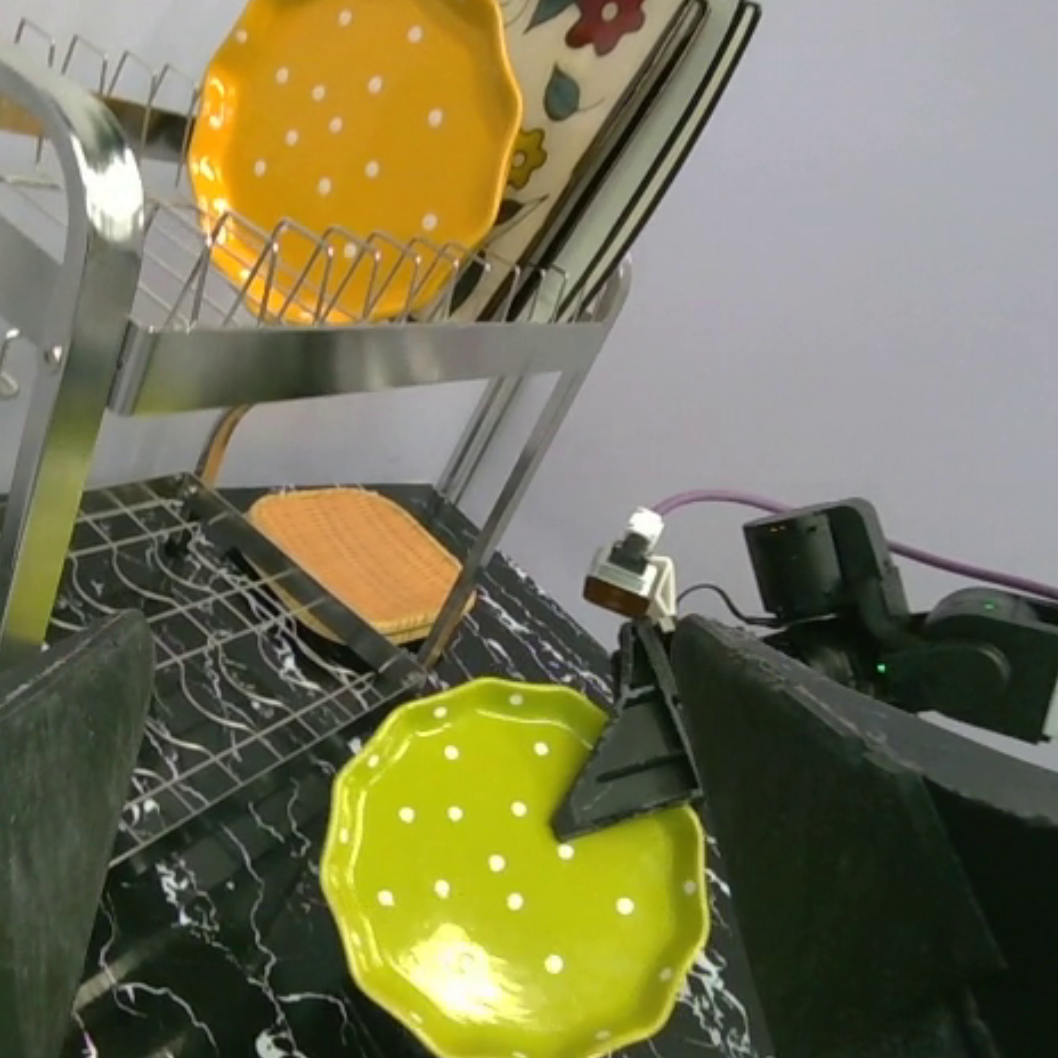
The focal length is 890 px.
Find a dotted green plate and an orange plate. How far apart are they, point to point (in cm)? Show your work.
Dotted green plate: pixel (511, 945), depth ≈ 43.3 cm
Orange plate: pixel (361, 96), depth ≈ 45.5 cm
Offset across the image ≈ 43.2 cm
Depth offset = 45.5 - 43.3 = 2.2 cm
Total distance = √(offset across the image² + depth offset²) = √(43.2² + 2.2²) = 43.3 cm
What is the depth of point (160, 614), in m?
0.716
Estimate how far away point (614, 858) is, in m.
0.456
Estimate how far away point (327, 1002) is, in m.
0.506
